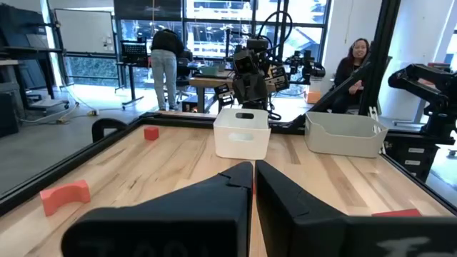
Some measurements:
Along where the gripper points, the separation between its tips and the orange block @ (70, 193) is 22.3 cm.
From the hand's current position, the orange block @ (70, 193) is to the left.
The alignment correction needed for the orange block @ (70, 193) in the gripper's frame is 27.7 cm to the left and 17.1 cm down.
